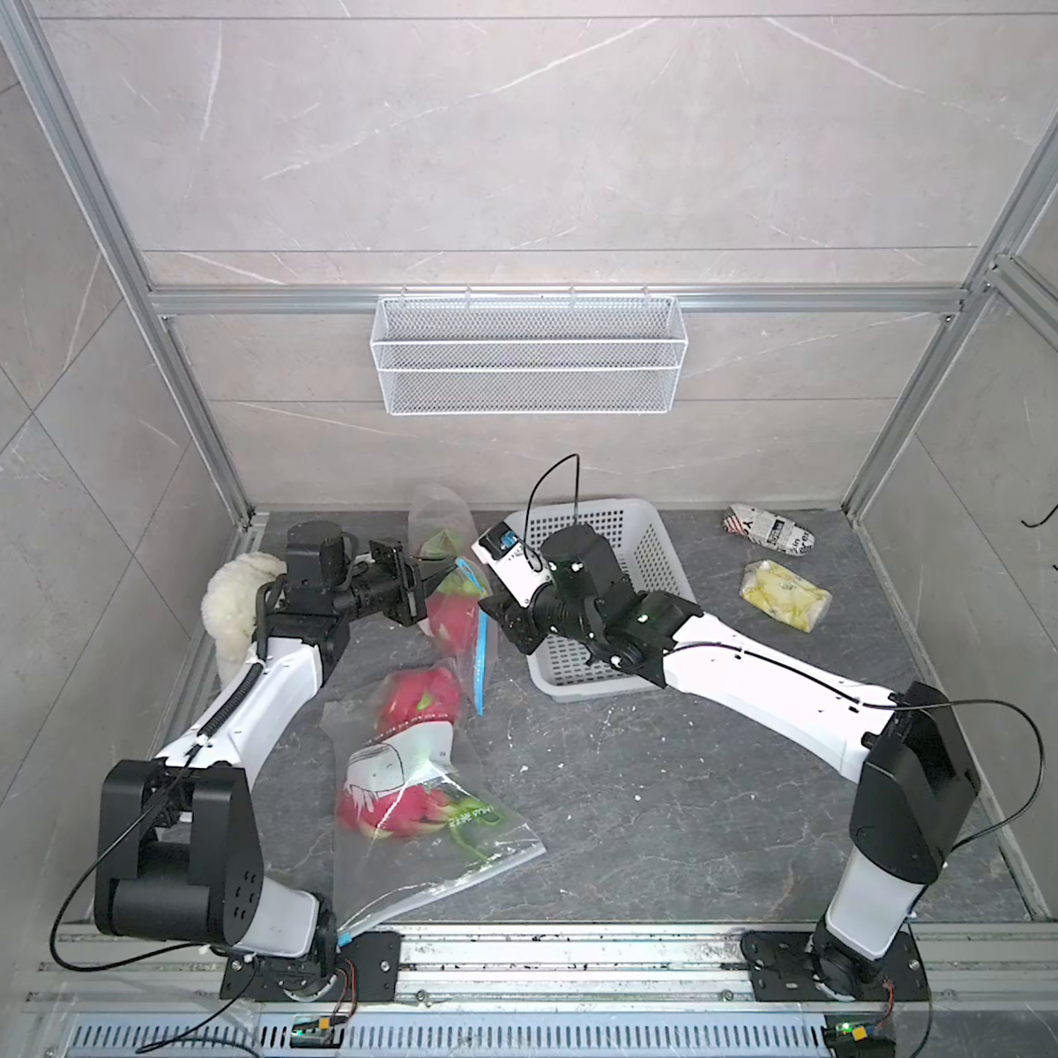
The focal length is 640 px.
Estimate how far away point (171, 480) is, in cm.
104.0
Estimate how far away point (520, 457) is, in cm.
117.8
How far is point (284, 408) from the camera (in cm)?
109.9
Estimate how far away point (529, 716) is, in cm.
95.6
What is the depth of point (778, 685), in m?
0.520
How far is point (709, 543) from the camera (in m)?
1.181
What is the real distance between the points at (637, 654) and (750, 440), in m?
0.702
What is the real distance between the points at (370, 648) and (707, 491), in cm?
70.0
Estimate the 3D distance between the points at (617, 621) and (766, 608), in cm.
54.7
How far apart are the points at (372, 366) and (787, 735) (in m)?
0.694
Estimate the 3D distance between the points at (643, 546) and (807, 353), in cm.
39.7
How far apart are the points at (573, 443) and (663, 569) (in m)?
0.292
